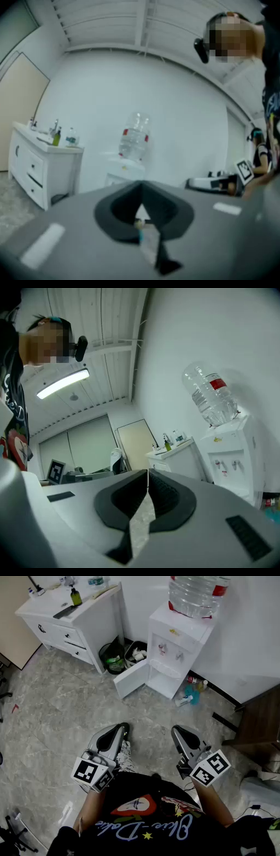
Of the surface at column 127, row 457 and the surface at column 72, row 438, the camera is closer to the surface at column 127, row 457.
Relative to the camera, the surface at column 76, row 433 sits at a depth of 2.34 metres.
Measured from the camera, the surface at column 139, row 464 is 1.86 metres away.
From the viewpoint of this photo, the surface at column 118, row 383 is 2.11 metres away.
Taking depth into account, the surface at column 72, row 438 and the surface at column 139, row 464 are 2.26 metres apart.
